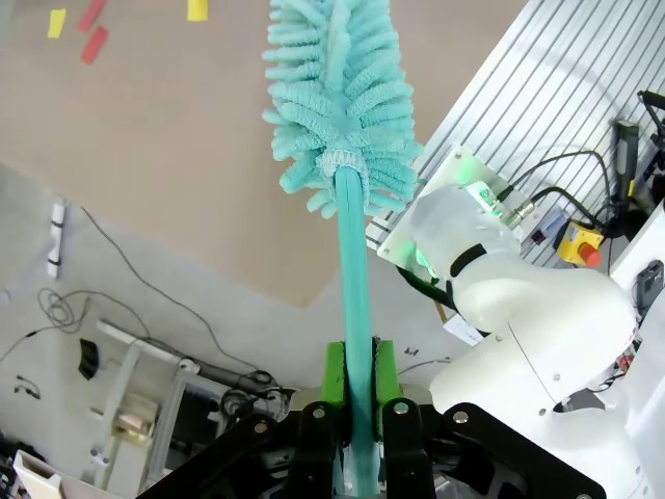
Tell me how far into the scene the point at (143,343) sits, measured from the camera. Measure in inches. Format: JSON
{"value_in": 69.2}
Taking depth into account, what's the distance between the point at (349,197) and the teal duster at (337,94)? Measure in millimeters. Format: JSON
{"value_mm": 48}
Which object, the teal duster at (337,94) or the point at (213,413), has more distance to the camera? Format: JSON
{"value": "point at (213,413)"}
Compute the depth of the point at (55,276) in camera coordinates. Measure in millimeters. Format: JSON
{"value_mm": 1512}
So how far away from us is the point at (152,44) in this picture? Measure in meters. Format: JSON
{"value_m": 0.346}
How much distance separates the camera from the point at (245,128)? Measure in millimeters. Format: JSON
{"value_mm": 414}
